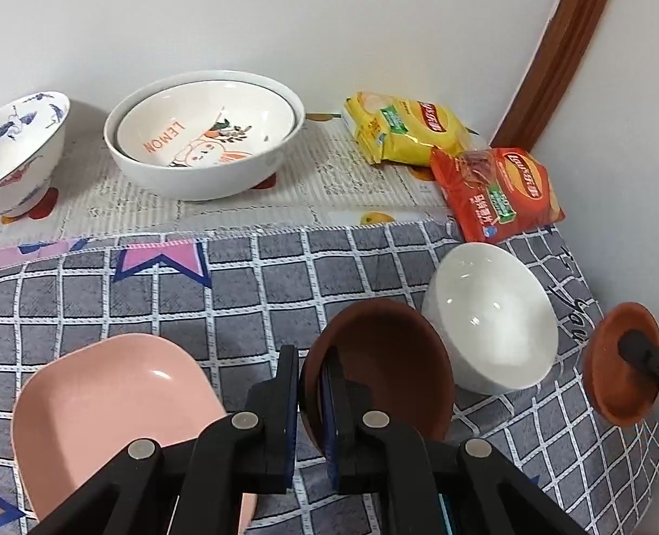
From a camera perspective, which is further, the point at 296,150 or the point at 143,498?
the point at 296,150

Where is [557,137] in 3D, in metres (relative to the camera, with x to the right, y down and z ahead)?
(0.418, -0.234, 0.467)

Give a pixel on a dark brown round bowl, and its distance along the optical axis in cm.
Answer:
(383, 371), 13.5 cm

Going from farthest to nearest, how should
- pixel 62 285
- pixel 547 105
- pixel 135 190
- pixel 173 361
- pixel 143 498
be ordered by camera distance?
pixel 547 105
pixel 135 190
pixel 62 285
pixel 173 361
pixel 143 498

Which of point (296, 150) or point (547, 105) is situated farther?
point (547, 105)

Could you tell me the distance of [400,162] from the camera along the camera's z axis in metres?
0.379

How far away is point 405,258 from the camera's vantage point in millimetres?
302

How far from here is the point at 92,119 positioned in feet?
1.030

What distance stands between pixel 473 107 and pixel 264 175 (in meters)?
0.430

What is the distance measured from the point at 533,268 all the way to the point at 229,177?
34.2cm

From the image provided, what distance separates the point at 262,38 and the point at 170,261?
28.5 cm

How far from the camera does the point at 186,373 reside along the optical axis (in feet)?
0.583

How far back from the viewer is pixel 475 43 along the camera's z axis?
1.280 feet

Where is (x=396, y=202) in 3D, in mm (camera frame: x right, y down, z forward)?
(74, -71, 354)

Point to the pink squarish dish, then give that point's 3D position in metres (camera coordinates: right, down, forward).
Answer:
[112, 409], at (-0.138, 0.092, 0.167)

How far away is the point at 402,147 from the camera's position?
1.167ft

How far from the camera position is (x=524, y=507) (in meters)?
0.047

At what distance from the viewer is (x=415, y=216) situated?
332mm

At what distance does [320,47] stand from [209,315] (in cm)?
34.5
